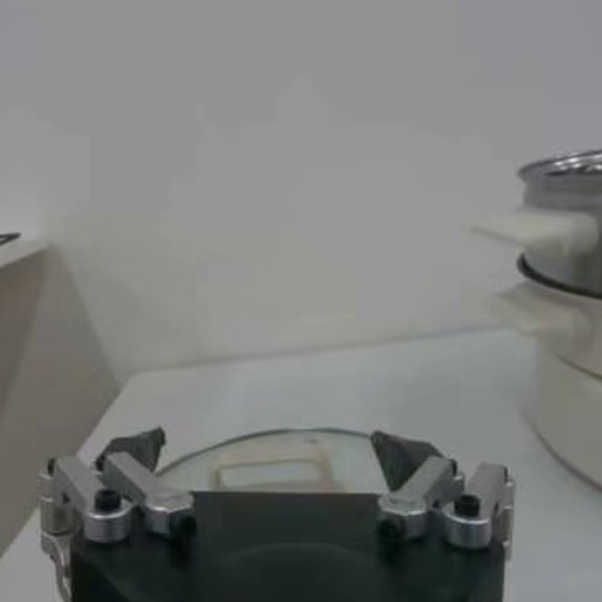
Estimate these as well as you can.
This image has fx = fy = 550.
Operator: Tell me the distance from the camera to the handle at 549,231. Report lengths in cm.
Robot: 34.0 cm.
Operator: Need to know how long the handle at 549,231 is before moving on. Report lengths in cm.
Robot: 8.1 cm.
